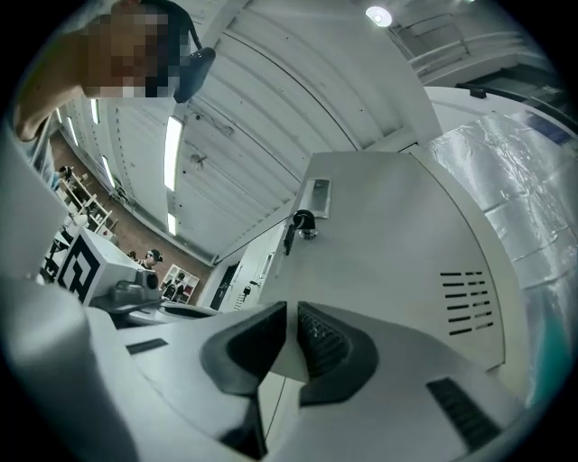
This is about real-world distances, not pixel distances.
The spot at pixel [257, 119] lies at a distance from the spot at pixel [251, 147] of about 1.1 ft.
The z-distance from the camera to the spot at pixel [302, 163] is 4.7 ft.
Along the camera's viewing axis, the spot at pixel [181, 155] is 5.2 ft out.
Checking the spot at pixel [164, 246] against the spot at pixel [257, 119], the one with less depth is the spot at pixel [257, 119].
